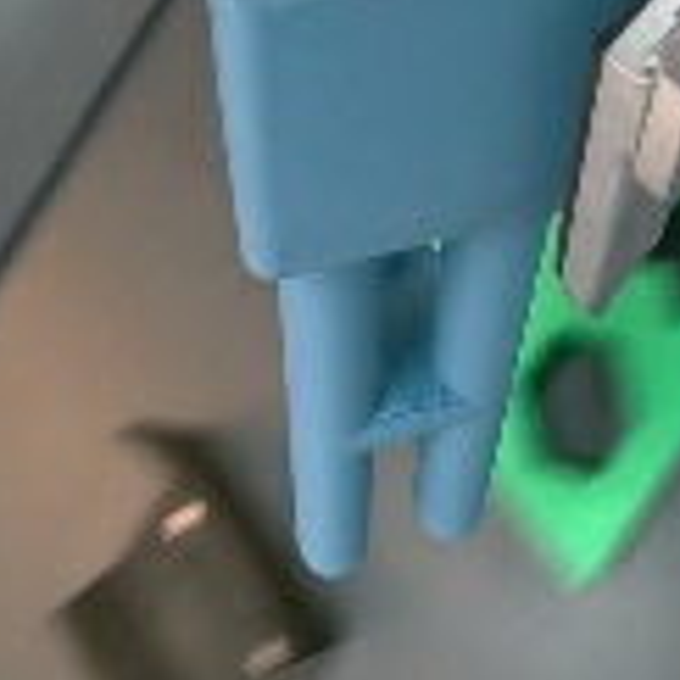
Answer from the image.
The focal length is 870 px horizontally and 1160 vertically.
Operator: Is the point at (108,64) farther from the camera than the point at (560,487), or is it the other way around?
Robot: point at (108,64)
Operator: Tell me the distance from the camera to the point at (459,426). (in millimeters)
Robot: 216
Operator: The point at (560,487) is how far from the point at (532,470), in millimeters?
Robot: 14
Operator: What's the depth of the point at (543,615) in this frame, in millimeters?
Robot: 432
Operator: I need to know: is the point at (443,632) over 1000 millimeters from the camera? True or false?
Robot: False
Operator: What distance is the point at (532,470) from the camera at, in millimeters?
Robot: 391
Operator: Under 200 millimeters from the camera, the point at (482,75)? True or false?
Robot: True
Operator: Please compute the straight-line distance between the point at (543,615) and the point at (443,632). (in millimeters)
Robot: 52
